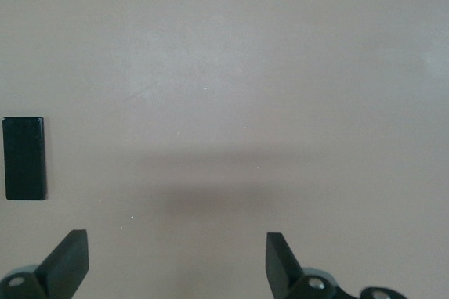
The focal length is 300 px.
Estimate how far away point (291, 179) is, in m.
0.573
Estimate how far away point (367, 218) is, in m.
0.580
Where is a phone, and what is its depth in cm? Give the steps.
Position in the image: (23, 131)
Opposite edges: (22, 117), (26, 199)
Span in the image = √((26 − 22)² + (199 − 117)²) = 82 px
Actual span ≈ 15.4 cm
Depth = focal length × actual span ÷ span in the image = 300 × 15.4 ÷ 82 = 56.3 cm
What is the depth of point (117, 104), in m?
0.560
